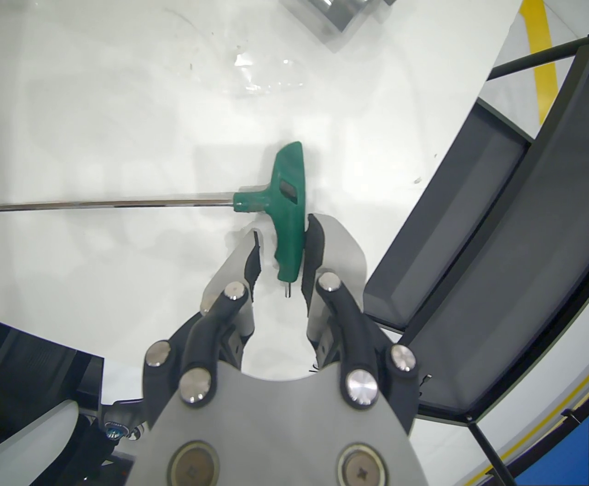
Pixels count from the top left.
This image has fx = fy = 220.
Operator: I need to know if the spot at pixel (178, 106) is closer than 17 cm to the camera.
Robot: Yes.
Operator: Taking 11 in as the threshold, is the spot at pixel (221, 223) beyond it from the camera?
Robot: No.
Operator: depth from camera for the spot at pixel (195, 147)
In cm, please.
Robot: Approx. 11.0 cm.
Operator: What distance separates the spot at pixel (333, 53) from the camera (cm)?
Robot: Approx. 9.6 cm.
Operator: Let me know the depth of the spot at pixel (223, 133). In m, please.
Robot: Approx. 0.108 m.
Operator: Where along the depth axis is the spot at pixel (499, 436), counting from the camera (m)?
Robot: Approx. 1.444 m.
